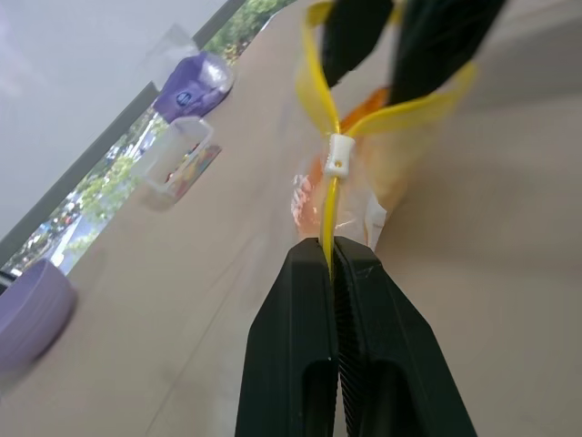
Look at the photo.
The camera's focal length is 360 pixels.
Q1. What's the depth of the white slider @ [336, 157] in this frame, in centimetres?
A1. Roughly 9.9 cm from the viewpoint.

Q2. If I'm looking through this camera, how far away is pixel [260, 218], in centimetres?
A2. About 25.6 cm.

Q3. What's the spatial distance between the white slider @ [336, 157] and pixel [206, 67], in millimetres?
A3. I get 478 mm.

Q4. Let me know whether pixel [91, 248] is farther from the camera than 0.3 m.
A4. yes

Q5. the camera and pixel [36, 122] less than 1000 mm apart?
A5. yes

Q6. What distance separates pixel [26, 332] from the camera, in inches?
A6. Roughly 13.4 in.

